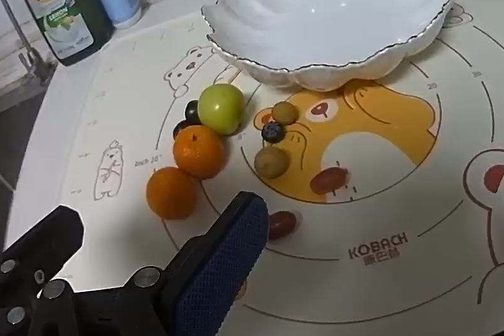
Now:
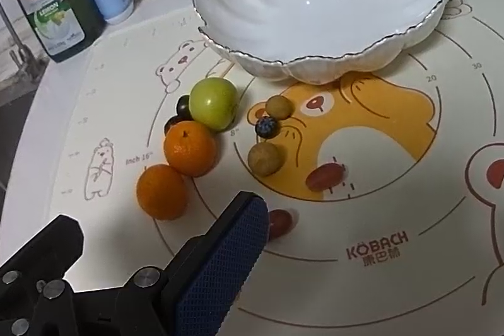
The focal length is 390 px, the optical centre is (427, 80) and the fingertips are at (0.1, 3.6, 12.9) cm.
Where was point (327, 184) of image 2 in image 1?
[330, 187]
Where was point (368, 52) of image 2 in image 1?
[370, 60]
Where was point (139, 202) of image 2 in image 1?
[148, 202]
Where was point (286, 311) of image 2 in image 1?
[289, 307]
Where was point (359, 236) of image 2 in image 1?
[360, 237]
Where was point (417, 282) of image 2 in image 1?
[415, 282]
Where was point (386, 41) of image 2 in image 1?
[389, 50]
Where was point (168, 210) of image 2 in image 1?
[177, 210]
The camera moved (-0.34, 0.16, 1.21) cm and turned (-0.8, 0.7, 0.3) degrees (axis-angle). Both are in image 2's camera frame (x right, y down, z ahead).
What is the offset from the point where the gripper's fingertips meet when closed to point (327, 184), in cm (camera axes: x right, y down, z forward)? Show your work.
Same point in image 1: (330, 187)
Lens distortion: small
With the camera's turn undone = (330, 187) rotated by (0.8, -0.7, -0.3) degrees = (326, 182)
Shift in y = 182 - 184 = -2 px, too small to triangulate
Depth ≈ 28.5 cm
Right of the camera ≈ -7.7 cm
Down from the camera ≈ 8.0 cm
From the fingertips = (right, down, depth) - fingertips = (-7.7, 8.0, 28.5) - (0.1, 3.6, 12.9) = (-7.8, 4.4, 15.6) cm
Is that point where the fingertips would close? no
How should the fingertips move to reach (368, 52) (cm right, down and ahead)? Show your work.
Same point in image 1: (370, 60)
Lens distortion: small
With the camera's turn undone = (370, 60) rotated by (0.8, -0.7, -0.3) degrees = (365, 55)
Shift in x = 365 - 368 = -3 px, too small to triangulate
Depth ≈ 30.5 cm
Right of the camera = (x - centre x) · depth / focal length = (368 - 427) · 30.5 / 390 = -4.6 cm
Down from the camera = (y - centre y) · depth / focal length = (52 - 80) · 30.5 / 390 = -2.2 cm
From the fingertips = (right, down, depth) - fingertips = (-4.6, -2.2, 30.5) - (0.1, 3.6, 12.9) = (-4.7, -5.8, 17.6) cm
Is that point where the fingertips would close? no
